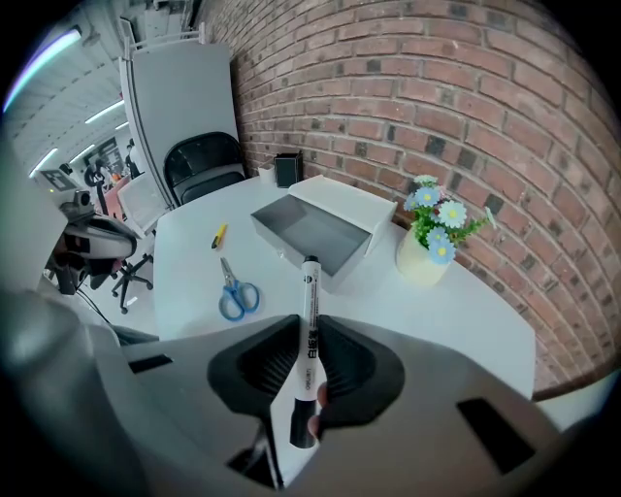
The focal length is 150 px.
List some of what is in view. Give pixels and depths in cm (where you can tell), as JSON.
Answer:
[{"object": "open grey box", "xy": [310, 234], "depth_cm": 34.5}, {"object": "black chair", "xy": [205, 160], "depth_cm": 60.8}, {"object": "white marker", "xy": [310, 292], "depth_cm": 12.2}, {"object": "small flower pot", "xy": [427, 248]}]

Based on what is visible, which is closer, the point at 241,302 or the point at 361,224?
the point at 241,302

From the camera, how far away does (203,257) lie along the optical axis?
11.68 inches

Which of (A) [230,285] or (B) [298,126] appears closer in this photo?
(A) [230,285]

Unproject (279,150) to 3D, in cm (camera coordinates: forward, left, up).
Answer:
(62.8, 15.3, 45.9)

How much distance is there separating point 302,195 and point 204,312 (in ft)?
1.055

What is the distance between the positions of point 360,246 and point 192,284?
0.336 m

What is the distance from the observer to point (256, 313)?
219 millimetres

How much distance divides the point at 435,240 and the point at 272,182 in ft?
1.971

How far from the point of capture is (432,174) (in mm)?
271

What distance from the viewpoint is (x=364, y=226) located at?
267 millimetres

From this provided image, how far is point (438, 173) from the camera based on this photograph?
0.259 meters

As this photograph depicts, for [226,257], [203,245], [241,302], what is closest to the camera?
[241,302]

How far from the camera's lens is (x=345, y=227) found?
31.5cm

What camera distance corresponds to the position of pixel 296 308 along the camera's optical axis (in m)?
0.228

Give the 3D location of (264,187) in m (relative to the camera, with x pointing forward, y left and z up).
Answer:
(0.556, 0.191, 0.235)

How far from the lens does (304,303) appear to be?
4.68 inches

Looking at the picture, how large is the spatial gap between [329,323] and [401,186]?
403mm
